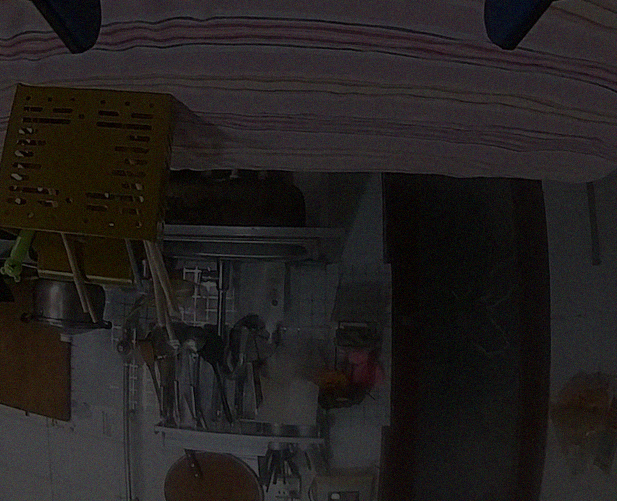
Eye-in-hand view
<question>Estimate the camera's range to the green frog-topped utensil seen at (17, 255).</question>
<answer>approximately 0.39 m</answer>
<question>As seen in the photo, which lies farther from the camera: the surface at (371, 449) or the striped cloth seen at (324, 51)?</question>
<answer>the surface at (371, 449)</answer>
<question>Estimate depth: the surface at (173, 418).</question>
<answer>approximately 1.60 m</answer>
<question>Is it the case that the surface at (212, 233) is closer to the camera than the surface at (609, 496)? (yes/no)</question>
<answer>yes</answer>
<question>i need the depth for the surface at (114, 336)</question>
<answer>approximately 1.66 m</answer>
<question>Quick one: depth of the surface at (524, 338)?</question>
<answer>approximately 1.65 m</answer>
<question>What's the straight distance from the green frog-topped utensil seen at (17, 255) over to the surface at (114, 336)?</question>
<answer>approximately 1.39 m</answer>
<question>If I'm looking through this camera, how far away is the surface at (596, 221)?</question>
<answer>approximately 1.64 m</answer>
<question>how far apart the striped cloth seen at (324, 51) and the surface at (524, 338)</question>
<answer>approximately 1.65 m</answer>
